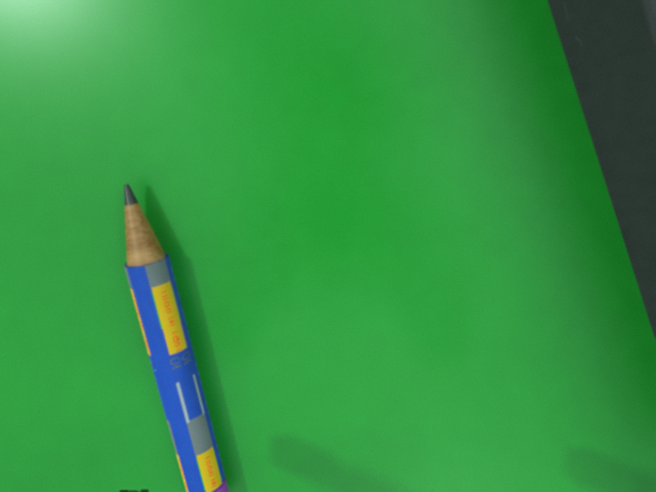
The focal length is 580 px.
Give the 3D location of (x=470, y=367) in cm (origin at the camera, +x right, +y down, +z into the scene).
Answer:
(4.1, 3.4, 16.5)

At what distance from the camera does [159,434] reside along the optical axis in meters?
0.18

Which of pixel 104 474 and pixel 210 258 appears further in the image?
pixel 104 474

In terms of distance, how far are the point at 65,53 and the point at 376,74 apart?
0.08m

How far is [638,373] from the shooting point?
16.3 centimetres

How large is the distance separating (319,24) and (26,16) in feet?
0.24

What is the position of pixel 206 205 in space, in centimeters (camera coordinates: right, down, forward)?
(-3.3, -1.1, 15.6)

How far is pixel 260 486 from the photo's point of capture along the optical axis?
179 millimetres

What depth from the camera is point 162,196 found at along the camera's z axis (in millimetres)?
156

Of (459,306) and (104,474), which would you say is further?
(104,474)

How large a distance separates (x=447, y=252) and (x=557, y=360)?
45 millimetres

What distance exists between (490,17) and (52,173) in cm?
11.9

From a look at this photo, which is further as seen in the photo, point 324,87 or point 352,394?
point 352,394

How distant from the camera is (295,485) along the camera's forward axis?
7.03 inches

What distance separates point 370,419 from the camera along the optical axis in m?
0.17

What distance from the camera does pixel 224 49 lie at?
0.14 metres

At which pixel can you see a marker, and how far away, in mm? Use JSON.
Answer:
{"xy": [170, 353], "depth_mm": 156}

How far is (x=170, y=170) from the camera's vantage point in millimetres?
154
